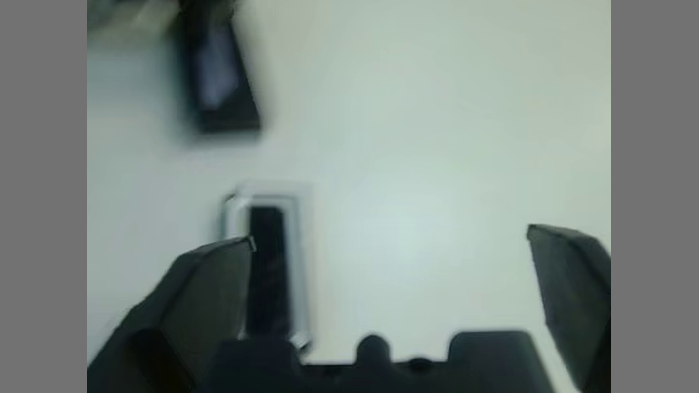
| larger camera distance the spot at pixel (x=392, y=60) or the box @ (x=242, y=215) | the spot at pixel (x=392, y=60) |
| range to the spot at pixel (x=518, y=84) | 397mm |
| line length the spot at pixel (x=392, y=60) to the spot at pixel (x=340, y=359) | 278mm |
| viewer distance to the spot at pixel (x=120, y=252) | 224mm |
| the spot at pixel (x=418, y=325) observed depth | 243mm |
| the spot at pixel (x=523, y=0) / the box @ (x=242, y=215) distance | 454mm |
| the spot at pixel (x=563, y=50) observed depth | 449mm |
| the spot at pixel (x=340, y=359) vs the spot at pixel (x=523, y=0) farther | the spot at pixel (x=523, y=0) |
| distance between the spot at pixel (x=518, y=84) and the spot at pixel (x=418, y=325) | 294mm |
